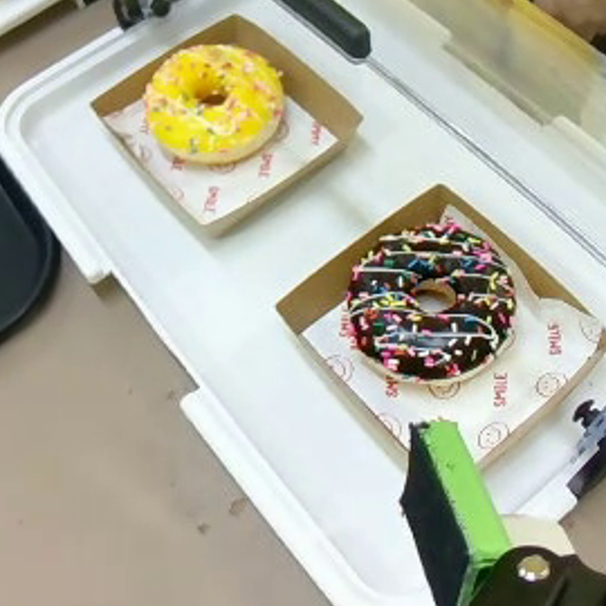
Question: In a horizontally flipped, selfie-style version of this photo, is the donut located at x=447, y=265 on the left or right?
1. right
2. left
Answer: 2

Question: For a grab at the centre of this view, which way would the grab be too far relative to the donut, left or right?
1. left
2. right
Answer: 1

